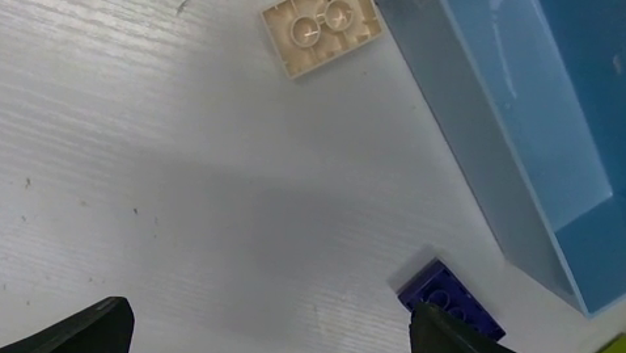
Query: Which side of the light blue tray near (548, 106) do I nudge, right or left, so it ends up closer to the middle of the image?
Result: right
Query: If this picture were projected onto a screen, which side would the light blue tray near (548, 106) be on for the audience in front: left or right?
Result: right
